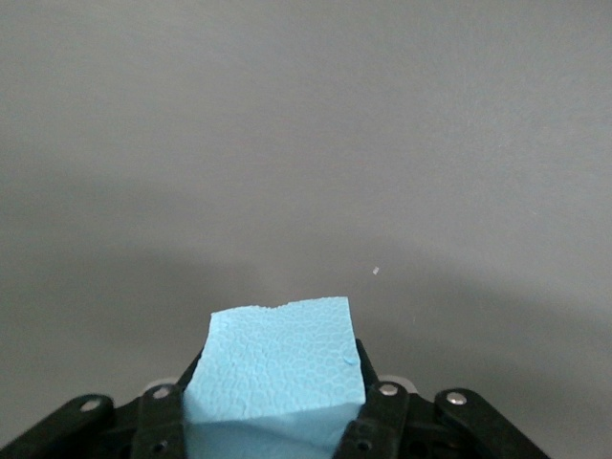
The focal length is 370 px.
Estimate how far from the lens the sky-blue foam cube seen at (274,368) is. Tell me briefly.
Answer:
Estimated at 12.0 centimeters.
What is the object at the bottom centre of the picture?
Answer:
It is a light blue piece of soft-looking material with a textured surface, like a sponge or foam.
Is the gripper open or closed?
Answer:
The gripper is partly open, with its jaws on either side of an object.
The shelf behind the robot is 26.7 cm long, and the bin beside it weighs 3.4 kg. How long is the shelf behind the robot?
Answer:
The shelf behind the robot is 26.7 cm long.
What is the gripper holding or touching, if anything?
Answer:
A light blue, sponge-like piece
